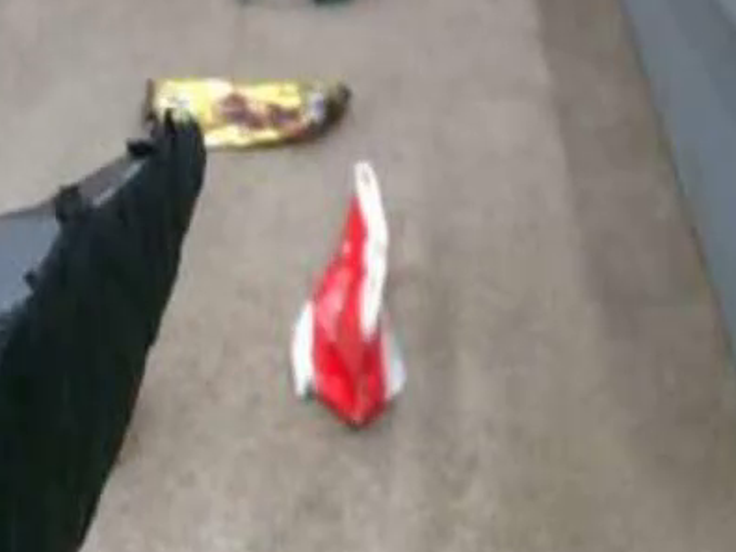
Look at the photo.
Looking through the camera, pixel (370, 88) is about 1021 mm away.
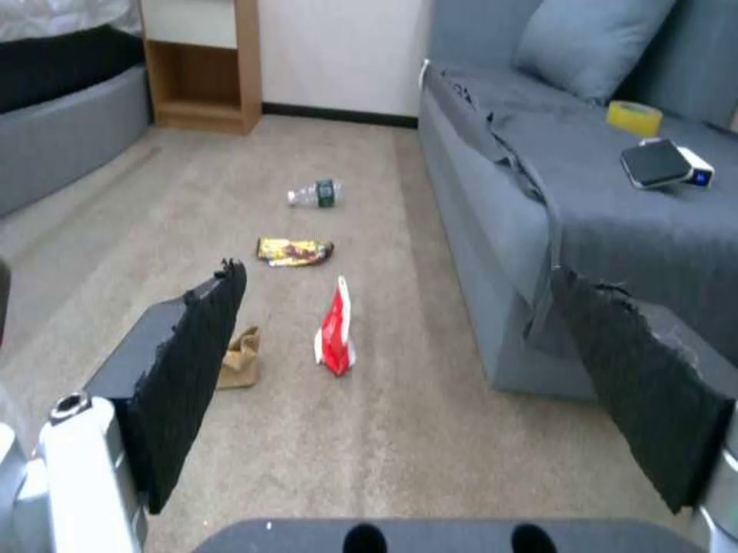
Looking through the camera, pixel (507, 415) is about 710 mm away.
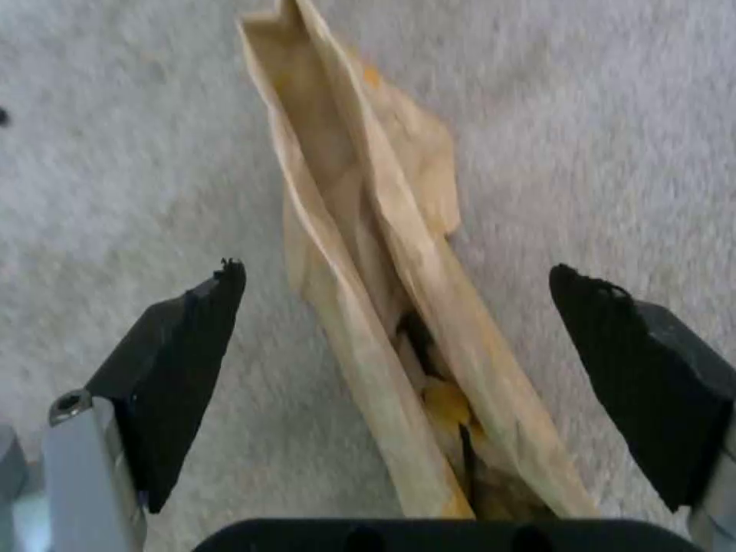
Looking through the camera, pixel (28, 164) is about 187 mm away.
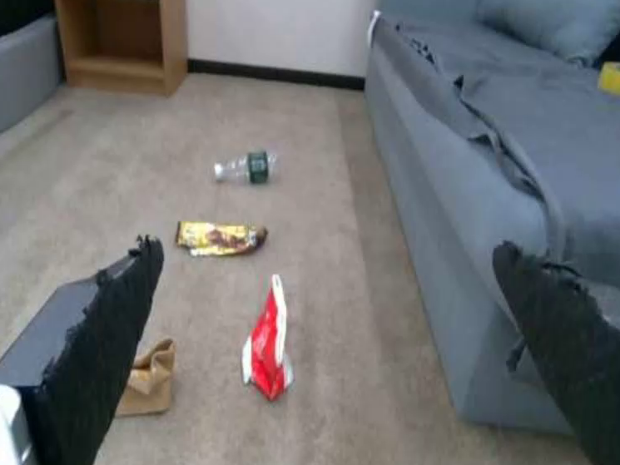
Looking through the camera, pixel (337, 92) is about 1899 mm away.
